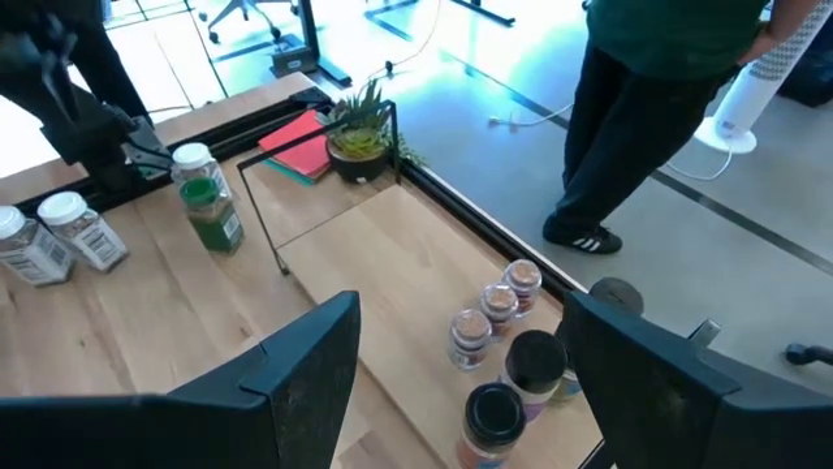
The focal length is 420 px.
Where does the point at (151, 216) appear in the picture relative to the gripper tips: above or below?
Above

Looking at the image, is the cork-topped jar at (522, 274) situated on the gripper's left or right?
Right

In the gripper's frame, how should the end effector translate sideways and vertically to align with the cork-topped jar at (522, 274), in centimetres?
Right by 9.0 cm, then down by 13.5 cm

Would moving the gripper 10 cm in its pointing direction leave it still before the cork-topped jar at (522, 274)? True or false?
True

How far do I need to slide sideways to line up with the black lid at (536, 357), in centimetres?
Right by 7.6 cm

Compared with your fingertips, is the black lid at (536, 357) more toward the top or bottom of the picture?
Bottom

